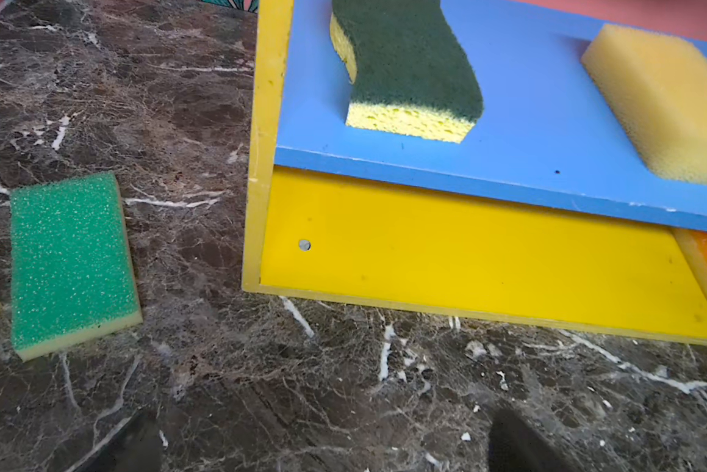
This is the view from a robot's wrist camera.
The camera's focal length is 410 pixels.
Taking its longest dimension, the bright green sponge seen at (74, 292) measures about 114 mm.
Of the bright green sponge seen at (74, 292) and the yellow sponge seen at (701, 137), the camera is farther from the bright green sponge.
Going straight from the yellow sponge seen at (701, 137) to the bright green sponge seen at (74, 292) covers 369 mm.
